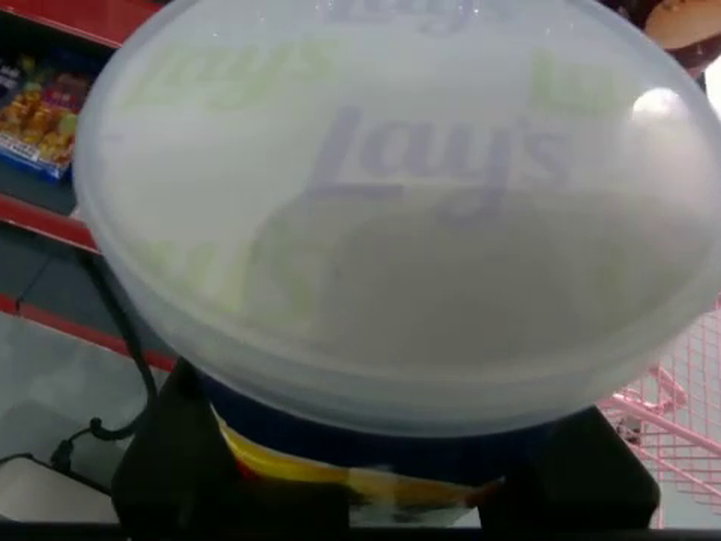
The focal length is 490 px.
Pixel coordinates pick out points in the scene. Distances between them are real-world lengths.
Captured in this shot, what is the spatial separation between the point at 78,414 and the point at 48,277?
31.1cm

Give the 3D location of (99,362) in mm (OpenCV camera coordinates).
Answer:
(-593, 211, 1073)

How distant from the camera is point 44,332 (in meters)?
1.070

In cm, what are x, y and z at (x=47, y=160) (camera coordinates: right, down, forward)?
(-47.5, -16.8, 70.9)

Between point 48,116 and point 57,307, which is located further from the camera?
point 57,307

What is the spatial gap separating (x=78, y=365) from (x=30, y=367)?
0.103 m

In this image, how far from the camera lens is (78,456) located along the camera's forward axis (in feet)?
3.260

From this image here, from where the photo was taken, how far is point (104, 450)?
100.6 centimetres

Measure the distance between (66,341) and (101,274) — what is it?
177 millimetres

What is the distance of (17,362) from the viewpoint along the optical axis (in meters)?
1.037

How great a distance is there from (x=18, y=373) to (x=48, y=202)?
0.547 meters

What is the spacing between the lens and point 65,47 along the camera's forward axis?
2.621ft

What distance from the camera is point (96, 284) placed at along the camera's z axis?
1.058m

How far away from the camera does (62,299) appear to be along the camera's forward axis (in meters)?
1.032

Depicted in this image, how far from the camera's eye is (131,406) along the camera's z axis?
1.055 meters
